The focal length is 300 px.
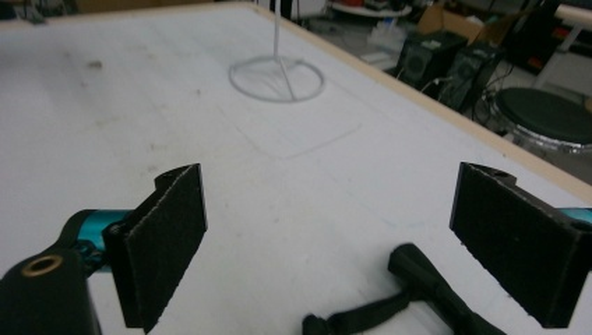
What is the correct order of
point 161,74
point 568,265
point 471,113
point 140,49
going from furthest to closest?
1. point 471,113
2. point 140,49
3. point 161,74
4. point 568,265

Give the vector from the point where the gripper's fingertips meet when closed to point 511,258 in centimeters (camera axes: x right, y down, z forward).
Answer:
(4.6, 1.7, -3.6)

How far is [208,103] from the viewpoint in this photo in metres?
0.37

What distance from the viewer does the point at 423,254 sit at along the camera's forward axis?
223mm

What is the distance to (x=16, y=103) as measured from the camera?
33.3cm

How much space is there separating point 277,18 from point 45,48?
1.125ft

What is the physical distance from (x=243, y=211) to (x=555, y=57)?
1.73 meters

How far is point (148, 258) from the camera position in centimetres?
6.4

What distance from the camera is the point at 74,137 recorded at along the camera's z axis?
0.991 ft

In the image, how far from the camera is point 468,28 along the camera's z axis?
79.94 inches

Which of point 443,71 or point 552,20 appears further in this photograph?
point 552,20

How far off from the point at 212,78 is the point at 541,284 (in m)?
0.42

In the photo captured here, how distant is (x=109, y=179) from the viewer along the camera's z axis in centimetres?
26.7

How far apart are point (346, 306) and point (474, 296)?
0.10 m

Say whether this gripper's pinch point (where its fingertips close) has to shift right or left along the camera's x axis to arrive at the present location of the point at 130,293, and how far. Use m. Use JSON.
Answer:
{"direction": "left", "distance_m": 0.042}

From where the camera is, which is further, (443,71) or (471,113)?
(471,113)

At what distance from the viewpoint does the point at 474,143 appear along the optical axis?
368 mm

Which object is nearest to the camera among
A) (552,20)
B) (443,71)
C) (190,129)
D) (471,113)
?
(190,129)

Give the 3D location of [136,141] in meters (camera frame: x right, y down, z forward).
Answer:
(-0.162, -0.026, 0.306)

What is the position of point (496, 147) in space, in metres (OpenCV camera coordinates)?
(0.245, -0.024, 0.369)

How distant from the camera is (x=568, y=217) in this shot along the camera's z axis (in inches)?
2.54

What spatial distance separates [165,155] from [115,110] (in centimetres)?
10.5

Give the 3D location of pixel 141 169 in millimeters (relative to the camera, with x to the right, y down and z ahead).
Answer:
(-142, 2, 279)

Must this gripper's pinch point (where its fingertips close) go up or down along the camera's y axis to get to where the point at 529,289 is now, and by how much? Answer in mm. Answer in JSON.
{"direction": "down", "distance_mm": 22}

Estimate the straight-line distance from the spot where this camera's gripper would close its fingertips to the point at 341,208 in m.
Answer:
0.16

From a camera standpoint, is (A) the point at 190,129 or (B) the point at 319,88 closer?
(A) the point at 190,129

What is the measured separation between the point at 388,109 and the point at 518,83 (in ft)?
7.43
